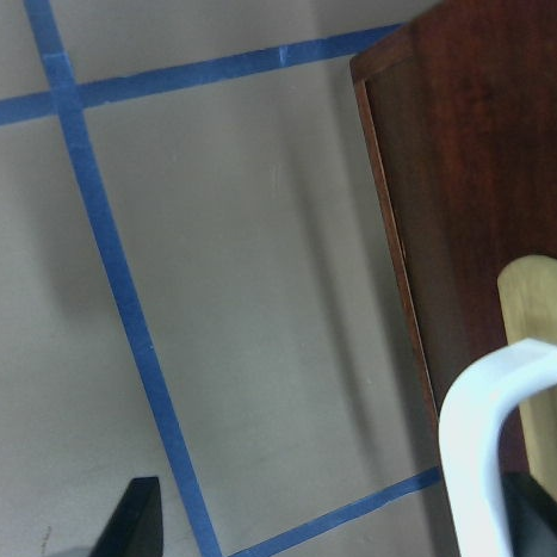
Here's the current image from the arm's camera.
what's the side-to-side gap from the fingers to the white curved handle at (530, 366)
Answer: Approximately 2.2 in right.
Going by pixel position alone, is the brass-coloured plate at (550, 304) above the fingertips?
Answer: Yes.
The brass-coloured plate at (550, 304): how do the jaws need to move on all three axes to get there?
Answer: Go 2.6 in right, 2.1 in up and 0.2 in forward.
